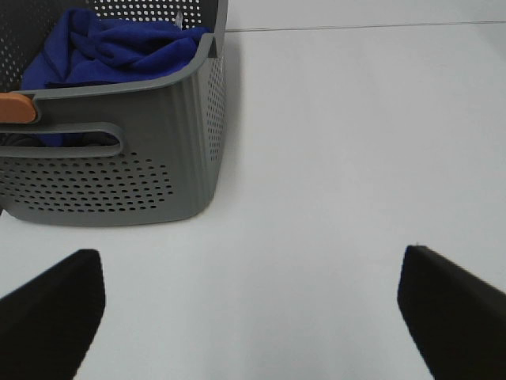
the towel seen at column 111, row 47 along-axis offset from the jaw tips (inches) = 16.3
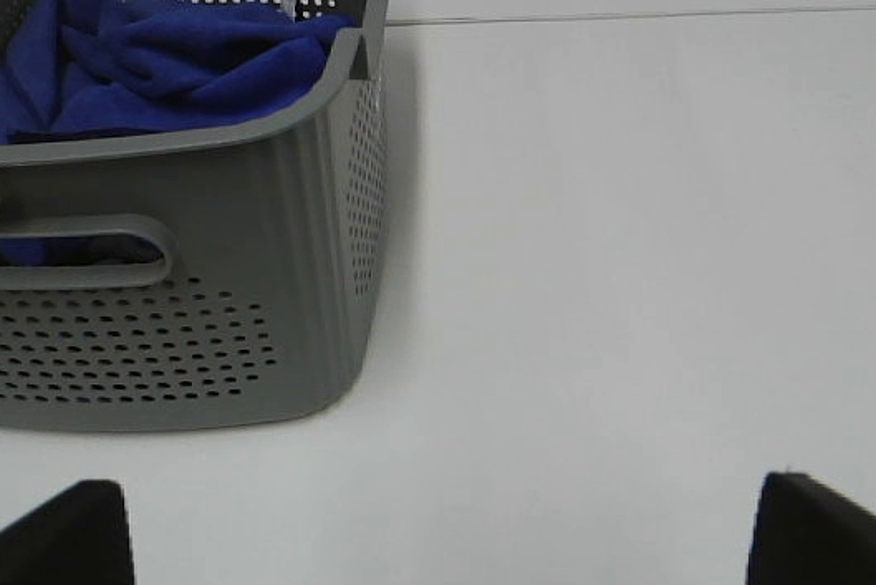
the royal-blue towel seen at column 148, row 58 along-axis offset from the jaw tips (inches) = 16.2
